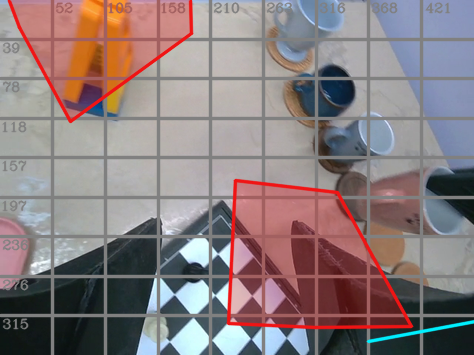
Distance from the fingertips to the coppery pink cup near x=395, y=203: 20.1 centimeters.
